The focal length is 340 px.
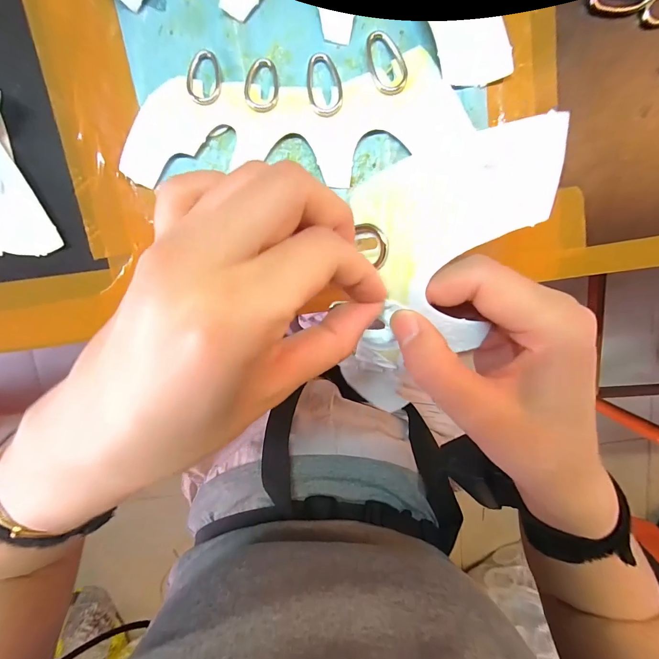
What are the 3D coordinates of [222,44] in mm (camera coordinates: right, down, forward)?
(-62, -164, 195)

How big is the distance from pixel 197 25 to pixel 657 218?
30.4 cm

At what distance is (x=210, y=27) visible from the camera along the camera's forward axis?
194 mm

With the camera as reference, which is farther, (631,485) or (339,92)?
(631,485)

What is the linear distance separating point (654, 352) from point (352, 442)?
1127 mm

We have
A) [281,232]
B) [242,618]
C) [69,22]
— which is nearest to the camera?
[281,232]

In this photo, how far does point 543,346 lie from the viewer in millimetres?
127

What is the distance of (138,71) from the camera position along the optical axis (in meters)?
0.20

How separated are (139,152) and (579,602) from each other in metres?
0.42

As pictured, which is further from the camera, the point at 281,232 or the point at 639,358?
the point at 639,358

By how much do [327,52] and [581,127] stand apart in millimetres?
155

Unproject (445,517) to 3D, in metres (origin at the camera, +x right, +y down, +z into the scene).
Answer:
(0.126, 0.204, 0.367)

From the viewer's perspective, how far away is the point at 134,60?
0.20 m

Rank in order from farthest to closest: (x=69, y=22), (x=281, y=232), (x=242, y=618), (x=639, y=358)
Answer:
(x=639, y=358), (x=69, y=22), (x=242, y=618), (x=281, y=232)

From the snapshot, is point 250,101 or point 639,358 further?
point 639,358

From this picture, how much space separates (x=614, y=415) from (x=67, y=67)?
41.24 inches

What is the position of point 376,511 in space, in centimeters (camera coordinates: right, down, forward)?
(4.4, 17.2, 31.9)

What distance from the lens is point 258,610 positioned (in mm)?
174

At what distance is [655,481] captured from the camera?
1069 mm

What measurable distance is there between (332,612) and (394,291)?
17.1 cm

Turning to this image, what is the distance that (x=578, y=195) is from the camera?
20.9 centimetres

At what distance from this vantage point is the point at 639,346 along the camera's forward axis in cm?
101.6

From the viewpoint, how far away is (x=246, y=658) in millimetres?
159
